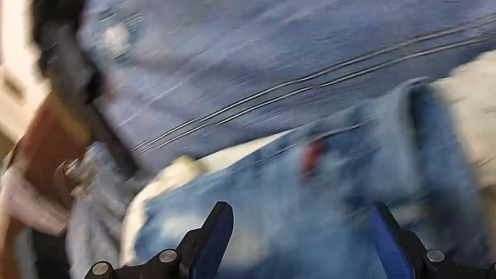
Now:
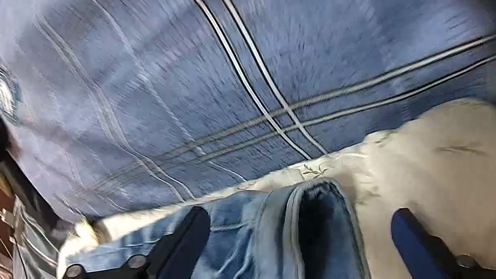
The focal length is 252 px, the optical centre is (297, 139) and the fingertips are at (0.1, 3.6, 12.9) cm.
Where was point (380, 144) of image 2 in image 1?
[463, 70]
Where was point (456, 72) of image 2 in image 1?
out of view
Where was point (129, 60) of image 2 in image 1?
[290, 1]
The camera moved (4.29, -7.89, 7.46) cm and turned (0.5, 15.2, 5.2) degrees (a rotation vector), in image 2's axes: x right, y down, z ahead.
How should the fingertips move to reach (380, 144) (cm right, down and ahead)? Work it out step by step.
Same point in image 1: (463, 70)
Lens distortion: too large to triangulate
Depth ≈ 15.9 cm
Right of the camera ≈ 5.4 cm
Down from the camera ≈ 0.3 cm
Offset = (right, down, depth) - fingertips = (5.4, 0.3, 15.9) - (0.1, 3.6, 12.9) = (5.3, -3.3, 3.0) cm
Between the fingers? no
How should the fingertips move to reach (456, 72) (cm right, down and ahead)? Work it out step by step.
Same point in image 1: out of view, so can't triangulate
Depth ≈ 13.2 cm
Right of the camera ≈ 10.0 cm
Down from the camera ≈ -4.3 cm
Offset = (right, down, depth) - fingertips = (10.0, -4.3, 13.2) - (0.1, 3.6, 12.9) = (9.9, -7.9, 0.3) cm
Between the fingers? no
